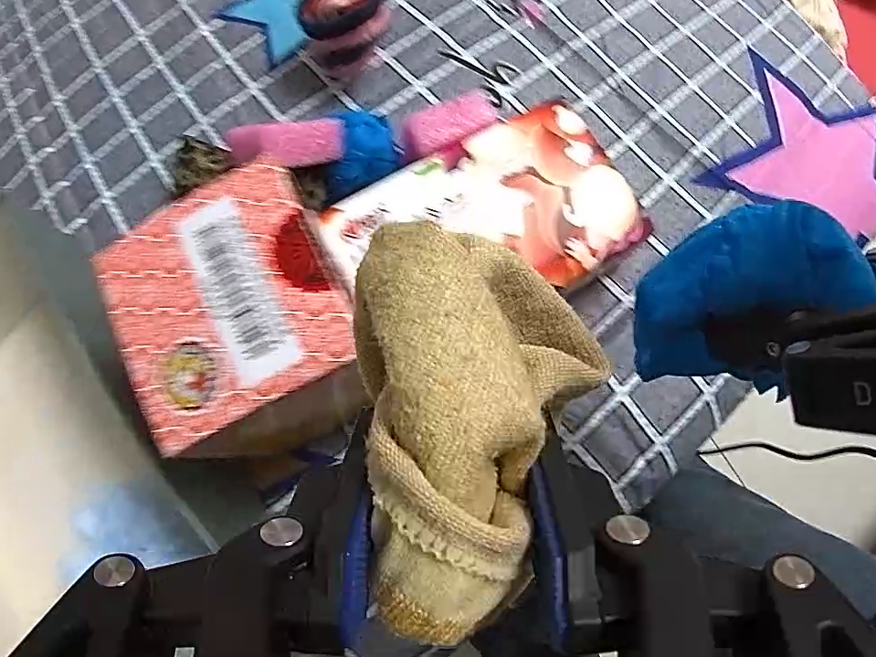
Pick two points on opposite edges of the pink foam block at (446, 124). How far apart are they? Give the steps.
Real size ≈ 5.3 cm
Edges: (401, 142), (494, 106)
Apparent size = √((494 - 401)² + (142 - 106)²) = 100 px
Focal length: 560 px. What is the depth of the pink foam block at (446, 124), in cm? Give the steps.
Distance from the camera = focal length × real size / apparent size = 560 × 5.3 / 100 = 29.7 cm
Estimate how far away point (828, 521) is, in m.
0.815
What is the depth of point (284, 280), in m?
0.170
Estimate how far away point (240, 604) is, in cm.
6.2
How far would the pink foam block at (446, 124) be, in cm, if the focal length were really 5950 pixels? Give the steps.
Distance from the camera = focal length × real size / apparent size = 5950 × 5.3 / 100 = 315.4 cm
